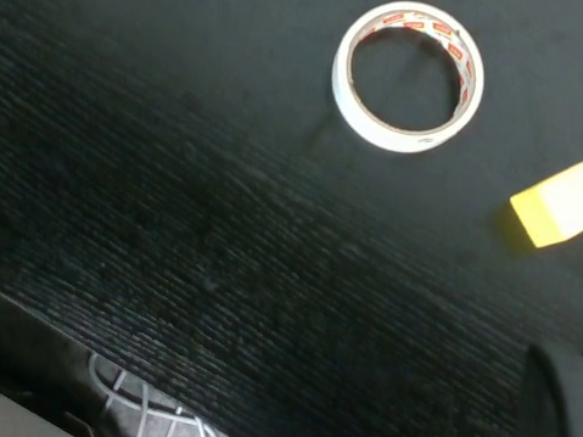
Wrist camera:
Wider than 50 mm? I mean the tape roll located at (x=349, y=91). yes
Work out how far the yellow block located at (x=562, y=202) is from the camera's viewpoint. 439 mm
Estimate depth: the tape roll located at (x=349, y=91). 447 mm
